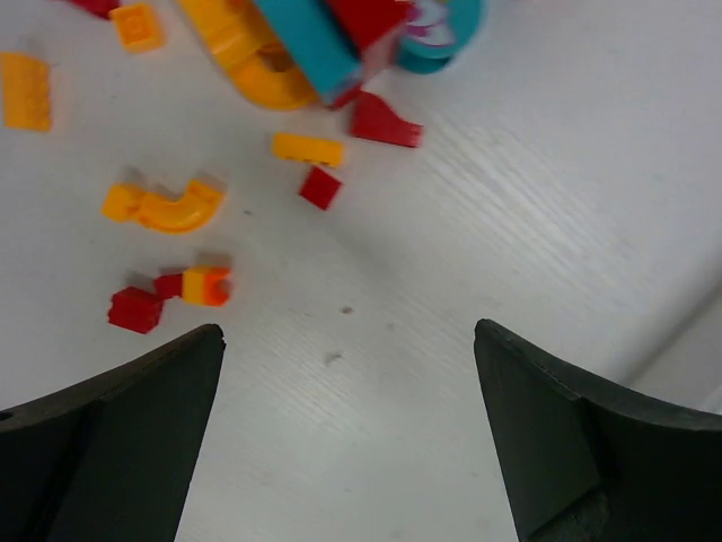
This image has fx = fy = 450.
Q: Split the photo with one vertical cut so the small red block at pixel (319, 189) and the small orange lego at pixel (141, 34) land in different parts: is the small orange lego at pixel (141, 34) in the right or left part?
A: Left
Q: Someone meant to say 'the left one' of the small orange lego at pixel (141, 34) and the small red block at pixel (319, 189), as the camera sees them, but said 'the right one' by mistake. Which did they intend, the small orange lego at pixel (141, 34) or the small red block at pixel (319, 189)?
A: The small orange lego
